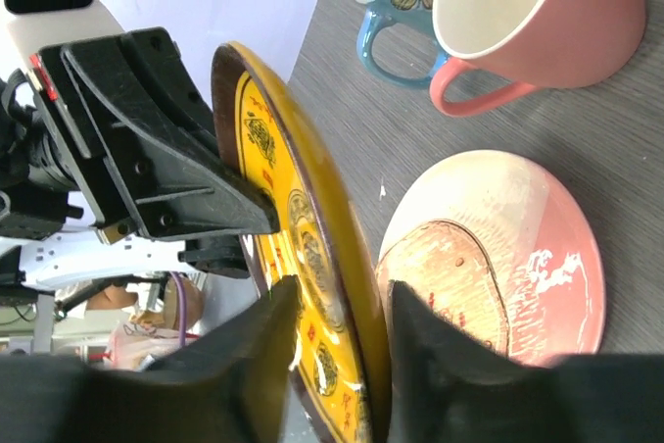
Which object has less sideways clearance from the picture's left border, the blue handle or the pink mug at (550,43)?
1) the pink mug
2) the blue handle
2)
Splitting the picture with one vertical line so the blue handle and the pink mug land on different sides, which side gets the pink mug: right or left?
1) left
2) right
2)
